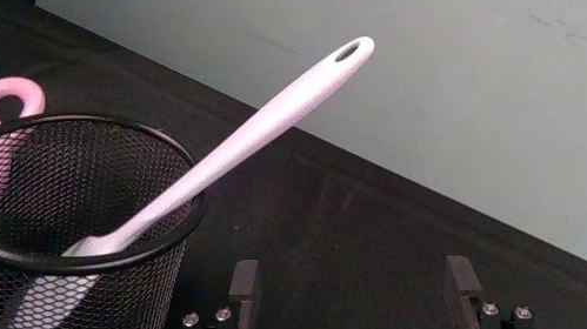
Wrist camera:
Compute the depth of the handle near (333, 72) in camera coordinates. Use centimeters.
17.4 centimeters
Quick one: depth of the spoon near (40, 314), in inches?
6.0 inches
